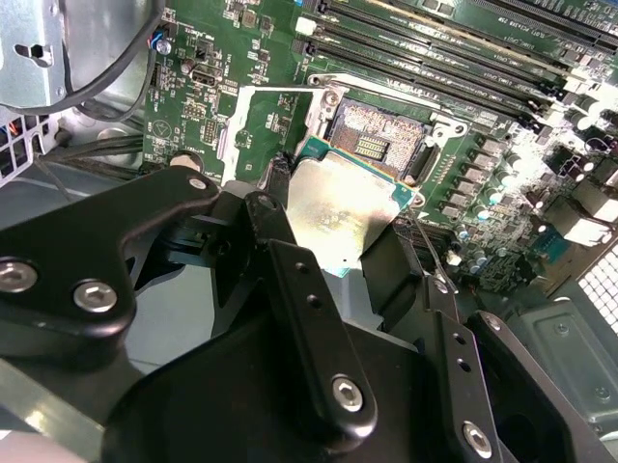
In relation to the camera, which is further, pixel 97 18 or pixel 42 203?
pixel 42 203

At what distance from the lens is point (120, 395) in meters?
0.060

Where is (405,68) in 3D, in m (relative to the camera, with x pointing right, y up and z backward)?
(0.055, 0.091, -0.214)

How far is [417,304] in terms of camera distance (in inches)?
4.56

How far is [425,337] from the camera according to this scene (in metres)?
0.099

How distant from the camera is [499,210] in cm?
27.2

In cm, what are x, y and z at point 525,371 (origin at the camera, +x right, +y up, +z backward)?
(5.6, -3.7, -9.7)

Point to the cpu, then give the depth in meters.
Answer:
[340,207], 0.142 meters

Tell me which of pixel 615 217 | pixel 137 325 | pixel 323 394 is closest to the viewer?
pixel 323 394

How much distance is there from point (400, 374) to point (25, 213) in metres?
0.254

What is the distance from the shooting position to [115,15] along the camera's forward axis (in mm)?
217

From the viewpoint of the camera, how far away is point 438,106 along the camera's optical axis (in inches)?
8.96

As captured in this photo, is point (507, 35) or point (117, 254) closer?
point (117, 254)

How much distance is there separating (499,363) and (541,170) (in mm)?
197

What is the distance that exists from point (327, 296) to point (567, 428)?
61 millimetres

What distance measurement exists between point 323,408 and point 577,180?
0.257 m

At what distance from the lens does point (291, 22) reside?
0.205 meters

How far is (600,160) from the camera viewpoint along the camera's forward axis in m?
0.242
